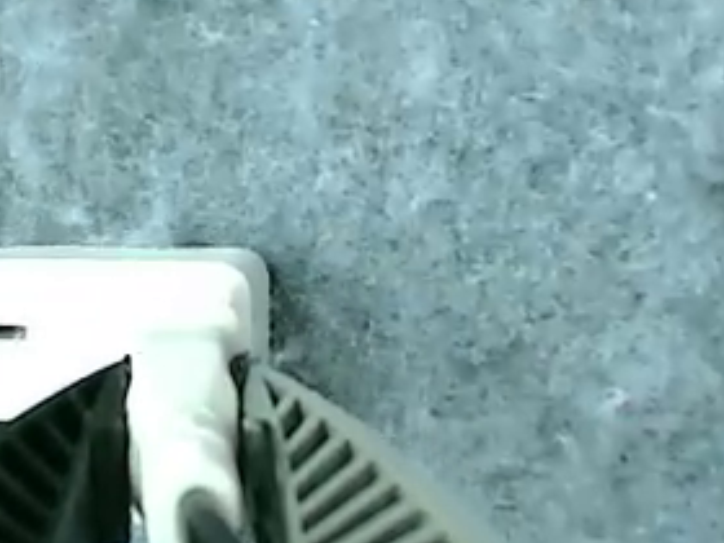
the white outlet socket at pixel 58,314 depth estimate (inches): 5.5
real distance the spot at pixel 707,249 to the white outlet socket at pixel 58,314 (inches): 3.0
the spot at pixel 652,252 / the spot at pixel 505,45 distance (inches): 1.1
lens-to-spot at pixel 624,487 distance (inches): 5.8
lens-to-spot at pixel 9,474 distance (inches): 4.1
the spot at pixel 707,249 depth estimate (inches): 5.4
